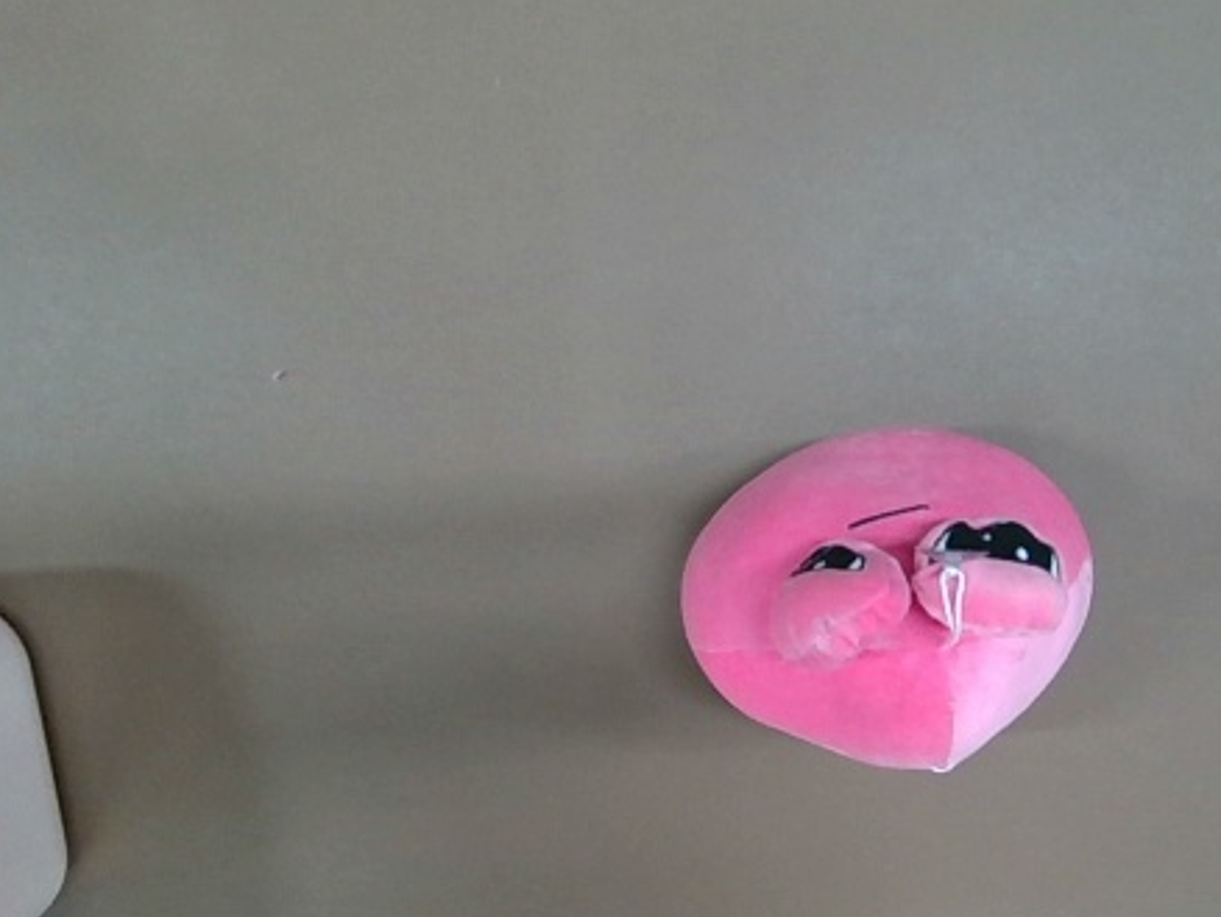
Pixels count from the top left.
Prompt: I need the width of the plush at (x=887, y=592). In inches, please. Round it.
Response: 7in

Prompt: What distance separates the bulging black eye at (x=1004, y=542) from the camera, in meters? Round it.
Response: 0.40m

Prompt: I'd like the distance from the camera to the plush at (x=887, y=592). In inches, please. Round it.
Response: 15in

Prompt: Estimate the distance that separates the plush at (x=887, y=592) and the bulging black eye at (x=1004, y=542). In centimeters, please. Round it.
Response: 5cm

